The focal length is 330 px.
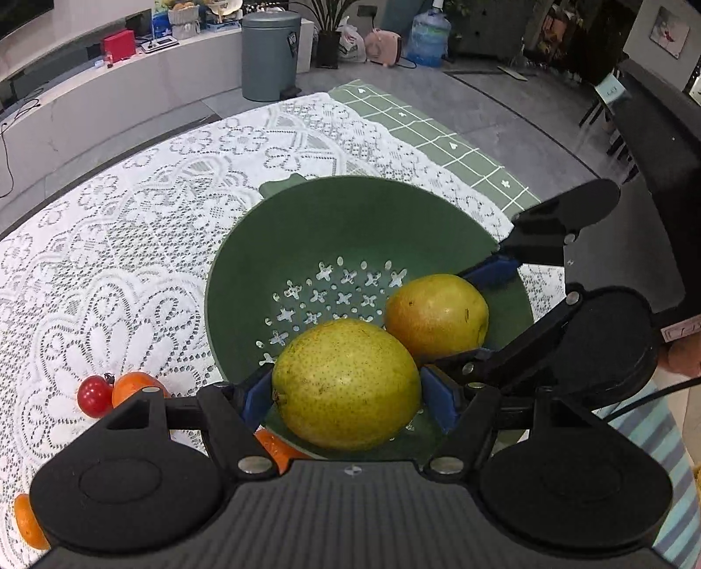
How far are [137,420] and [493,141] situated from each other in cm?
163.4

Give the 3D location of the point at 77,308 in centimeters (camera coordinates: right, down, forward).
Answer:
(-24.9, 1.4, 21.8)

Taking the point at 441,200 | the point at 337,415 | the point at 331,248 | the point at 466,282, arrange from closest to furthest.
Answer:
the point at 337,415 → the point at 466,282 → the point at 441,200 → the point at 331,248

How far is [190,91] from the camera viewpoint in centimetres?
110.5

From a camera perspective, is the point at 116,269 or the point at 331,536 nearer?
the point at 331,536

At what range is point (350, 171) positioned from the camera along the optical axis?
0.355 m

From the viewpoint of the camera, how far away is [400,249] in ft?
0.872

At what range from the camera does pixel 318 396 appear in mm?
115

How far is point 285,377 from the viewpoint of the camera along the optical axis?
123 mm

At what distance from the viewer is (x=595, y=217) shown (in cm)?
13.0

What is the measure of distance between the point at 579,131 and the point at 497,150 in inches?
54.60

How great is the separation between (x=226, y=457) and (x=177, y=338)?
19.6 centimetres

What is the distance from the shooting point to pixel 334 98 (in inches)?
18.16

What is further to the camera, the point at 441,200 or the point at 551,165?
the point at 551,165

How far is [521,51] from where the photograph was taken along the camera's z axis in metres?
2.361

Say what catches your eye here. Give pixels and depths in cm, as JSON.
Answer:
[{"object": "cherry tomato", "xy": [94, 396], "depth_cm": 16.6}, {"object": "green-yellow pear", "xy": [346, 385], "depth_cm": 11.6}, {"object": "grey bin", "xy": [272, 55], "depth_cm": 103.5}, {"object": "green colander", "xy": [333, 219], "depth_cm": 23.9}]

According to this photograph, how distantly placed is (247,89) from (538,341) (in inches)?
59.63

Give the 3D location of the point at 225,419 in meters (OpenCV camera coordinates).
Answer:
(-0.033, 0.033, 0.077)
